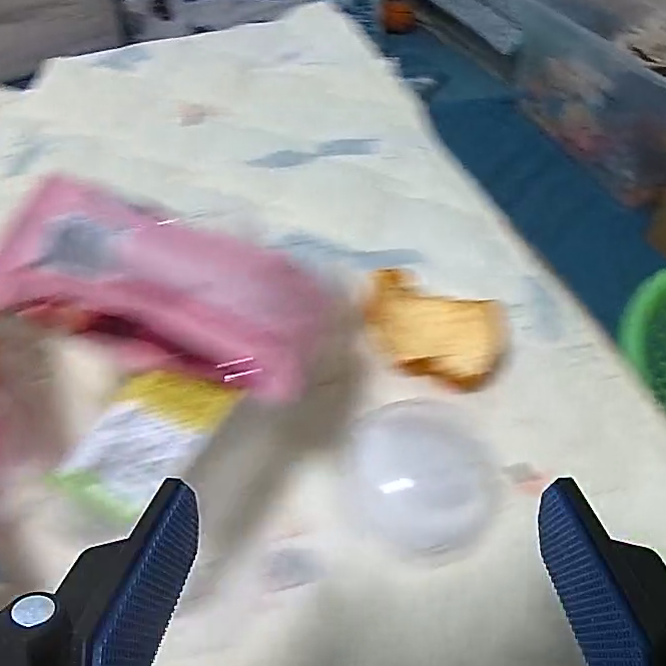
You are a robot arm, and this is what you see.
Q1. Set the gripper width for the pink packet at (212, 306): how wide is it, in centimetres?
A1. 5.2 centimetres

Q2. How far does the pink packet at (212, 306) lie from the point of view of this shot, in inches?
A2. 7.6 inches

